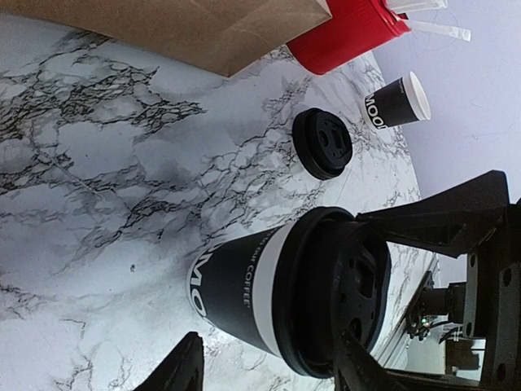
[request] Which border of the frame, right or left, lies nearest the cup?
[reply] right
[request] Is a left pan the correct fix for the cup being off-centre?
[reply] no
[request] In an image editor, if I drag the black lid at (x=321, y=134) horizontally until it overlaps the gripper, which direction, left or right, do I drag?
[reply] left
